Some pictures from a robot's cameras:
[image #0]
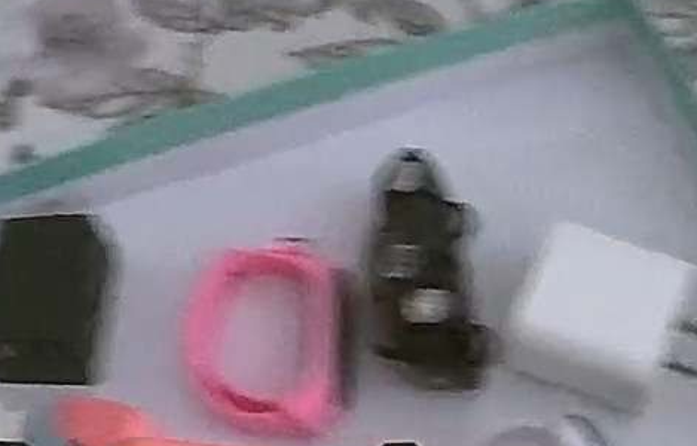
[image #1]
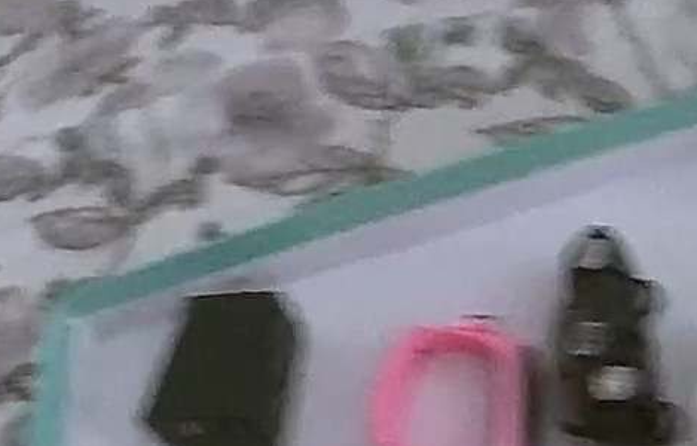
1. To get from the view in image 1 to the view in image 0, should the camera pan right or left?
Right.
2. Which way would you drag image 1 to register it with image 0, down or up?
Up.
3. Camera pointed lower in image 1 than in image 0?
No.
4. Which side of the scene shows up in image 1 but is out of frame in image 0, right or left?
Left.
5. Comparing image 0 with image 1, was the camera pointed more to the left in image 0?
No.
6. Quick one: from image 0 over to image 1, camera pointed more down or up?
Up.
